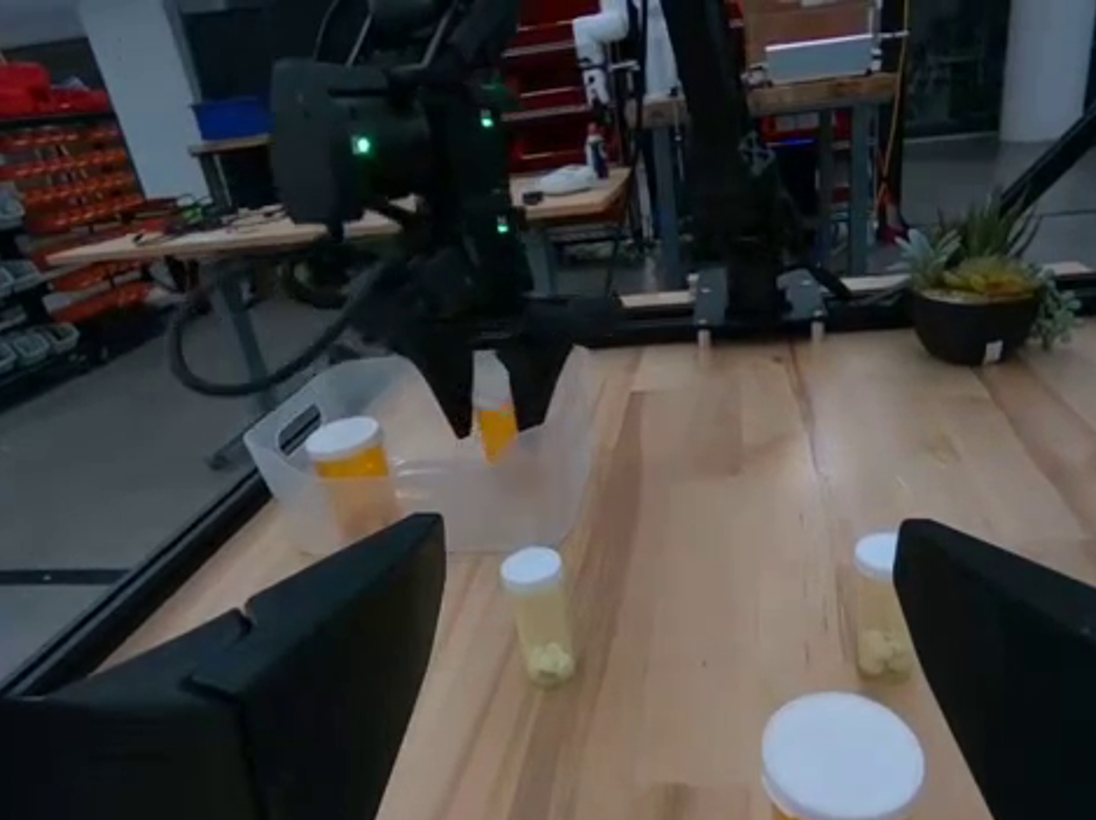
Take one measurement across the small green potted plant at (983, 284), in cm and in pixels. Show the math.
Physical size: about 11.7 cm
Opposite edges: (956, 220), (1011, 351)
Size in pixels = sqrt((1011 - 956)^2 + (351 - 220)^2) = 142 px
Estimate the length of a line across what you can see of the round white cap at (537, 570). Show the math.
Physical size: about 2.6 cm
Opposite edges: (501, 570), (559, 570)
Size in pixels = 559 - 501 = 58 px
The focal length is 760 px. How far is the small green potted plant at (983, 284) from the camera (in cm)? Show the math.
Depth = focal length * physical size / size in pixels = 760 * 11.7 / 142 = 62.6 cm
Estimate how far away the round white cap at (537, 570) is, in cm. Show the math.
Depth = focal length * physical size / size in pixels = 760 * 2.6 / 58 = 34.1 cm
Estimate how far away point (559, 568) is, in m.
0.33
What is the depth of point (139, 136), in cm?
406.5
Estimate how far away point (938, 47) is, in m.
4.54
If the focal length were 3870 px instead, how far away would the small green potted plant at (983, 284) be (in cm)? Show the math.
Depth = focal length * physical size / size in pixels = 3870 * 11.7 / 142 = 318.9 cm
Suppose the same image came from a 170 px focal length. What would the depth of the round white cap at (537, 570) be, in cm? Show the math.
Depth = focal length * physical size / size in pixels = 170 * 2.6 / 58 = 7.6 cm
